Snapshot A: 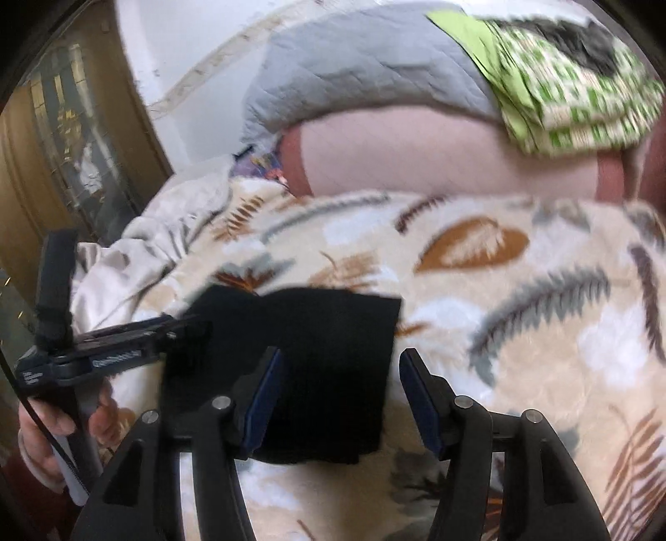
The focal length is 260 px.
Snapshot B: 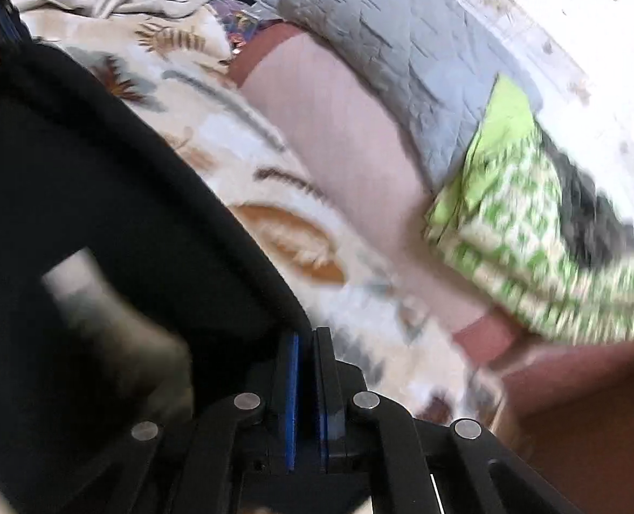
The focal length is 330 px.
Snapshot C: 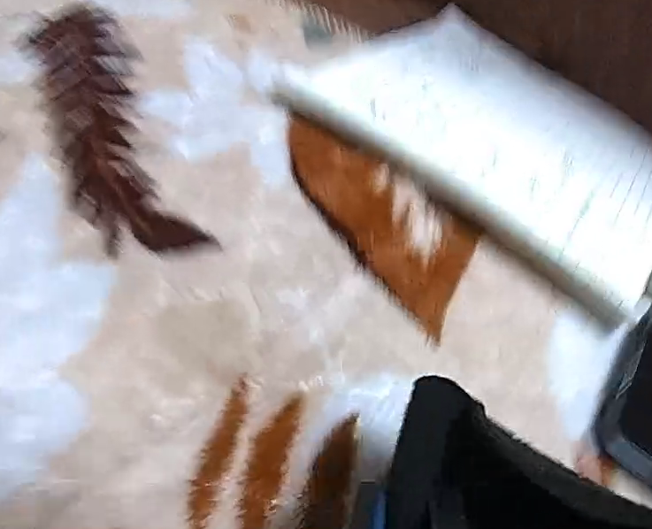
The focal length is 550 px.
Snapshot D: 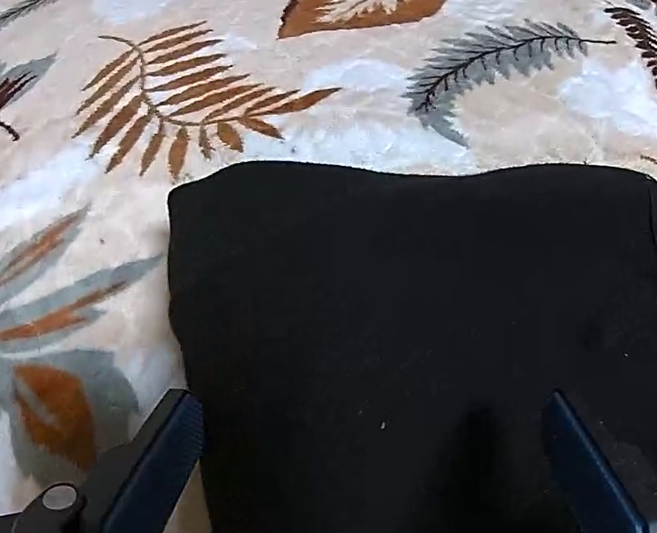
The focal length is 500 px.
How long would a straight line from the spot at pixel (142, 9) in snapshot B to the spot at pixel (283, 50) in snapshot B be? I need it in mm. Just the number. 321
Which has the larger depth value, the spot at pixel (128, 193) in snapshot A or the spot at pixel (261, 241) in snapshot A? spot at pixel (128, 193) in snapshot A
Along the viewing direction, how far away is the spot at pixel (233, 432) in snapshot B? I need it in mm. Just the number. 66
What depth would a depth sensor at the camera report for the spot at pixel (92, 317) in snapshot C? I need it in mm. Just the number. 165
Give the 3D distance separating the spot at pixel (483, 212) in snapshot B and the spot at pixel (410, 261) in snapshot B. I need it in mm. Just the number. 159
